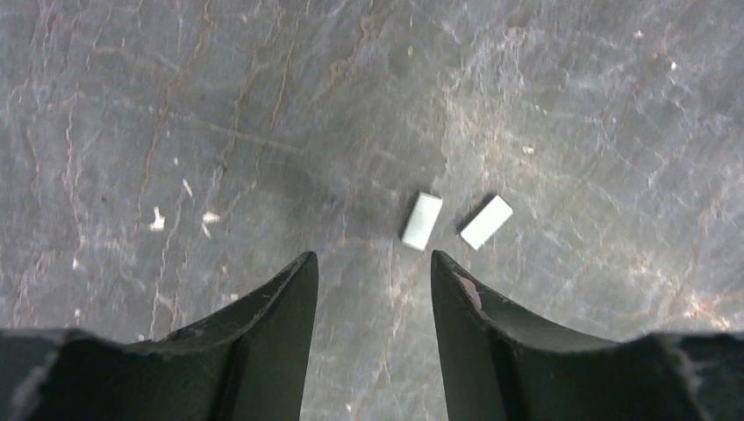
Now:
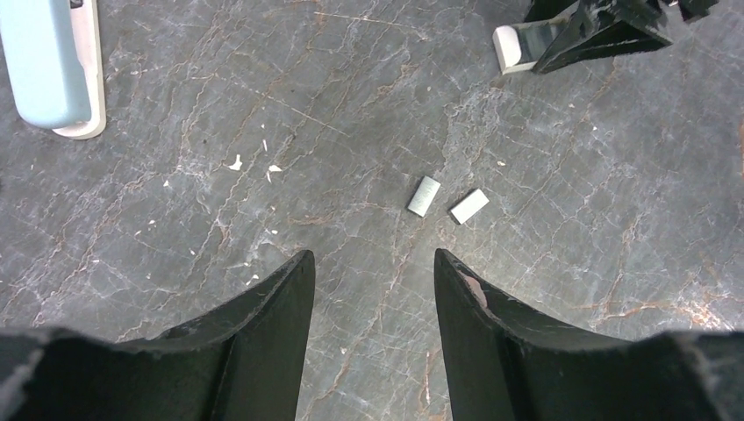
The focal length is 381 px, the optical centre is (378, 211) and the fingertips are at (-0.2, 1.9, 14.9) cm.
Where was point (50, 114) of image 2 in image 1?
out of view
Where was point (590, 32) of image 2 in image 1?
out of view
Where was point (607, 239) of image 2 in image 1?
[677, 226]
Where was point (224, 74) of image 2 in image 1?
[93, 92]
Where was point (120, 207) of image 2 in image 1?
[30, 303]
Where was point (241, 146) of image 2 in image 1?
[155, 194]
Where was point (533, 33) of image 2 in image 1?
out of view
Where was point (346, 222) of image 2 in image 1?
[323, 269]
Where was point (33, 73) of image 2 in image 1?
out of view
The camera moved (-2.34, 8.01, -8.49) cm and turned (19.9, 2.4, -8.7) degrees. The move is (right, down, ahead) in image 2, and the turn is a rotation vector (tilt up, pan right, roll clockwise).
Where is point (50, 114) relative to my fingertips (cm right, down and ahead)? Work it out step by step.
In image 1: out of view, so can't triangulate
Depth ≈ 20.9 cm
Right of the camera ≈ -18.2 cm
Down from the camera ≈ -5.4 cm
From the fingertips = (right, down, depth) - fingertips = (-18.2, -5.4, 20.9) - (-0.2, 1.9, 14.9) = (-18.0, -7.3, 6.0) cm
Would closing now pinch that exact spot? no
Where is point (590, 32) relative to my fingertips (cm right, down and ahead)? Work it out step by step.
In image 1: out of view, so can't triangulate
Depth ≈ 22.0 cm
Right of the camera ≈ 12.5 cm
Down from the camera ≈ -10.5 cm
From the fingertips = (right, down, depth) - fingertips = (12.5, -10.5, 22.0) - (-0.2, 1.9, 14.9) = (12.7, -12.4, 7.1) cm
Would closing now pinch that exact spot? no
